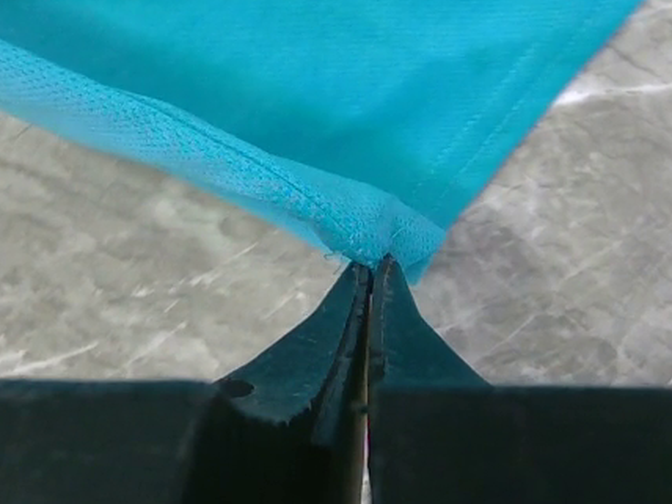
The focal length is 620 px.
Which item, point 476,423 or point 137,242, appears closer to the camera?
point 476,423

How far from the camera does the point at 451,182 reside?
199mm

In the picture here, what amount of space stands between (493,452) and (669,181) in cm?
20.8

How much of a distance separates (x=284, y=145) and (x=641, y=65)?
0.393 ft

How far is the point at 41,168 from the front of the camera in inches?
7.49

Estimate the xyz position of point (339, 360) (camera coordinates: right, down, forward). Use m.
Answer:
(0.001, 0.015, 0.089)

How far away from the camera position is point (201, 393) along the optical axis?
3.6 centimetres

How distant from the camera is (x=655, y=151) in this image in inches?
7.92

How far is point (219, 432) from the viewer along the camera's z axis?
0.125ft

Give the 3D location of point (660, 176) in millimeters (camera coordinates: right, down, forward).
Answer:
(113, -26, 204)

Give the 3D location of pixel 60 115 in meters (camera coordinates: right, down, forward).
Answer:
(-0.075, -0.038, 0.174)

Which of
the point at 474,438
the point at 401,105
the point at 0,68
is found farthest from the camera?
the point at 401,105

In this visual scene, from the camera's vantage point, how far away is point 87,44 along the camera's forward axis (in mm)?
178

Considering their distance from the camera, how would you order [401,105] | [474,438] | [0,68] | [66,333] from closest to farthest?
[474,438], [0,68], [401,105], [66,333]

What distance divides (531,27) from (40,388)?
0.181m

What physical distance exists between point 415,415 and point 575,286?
20.0cm

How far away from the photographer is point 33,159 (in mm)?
189

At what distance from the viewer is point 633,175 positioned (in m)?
0.203

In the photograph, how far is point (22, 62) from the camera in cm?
16.1

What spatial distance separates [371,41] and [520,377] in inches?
5.17

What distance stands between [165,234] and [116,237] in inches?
0.57

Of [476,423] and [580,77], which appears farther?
[580,77]

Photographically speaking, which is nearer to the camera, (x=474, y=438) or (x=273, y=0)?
(x=474, y=438)
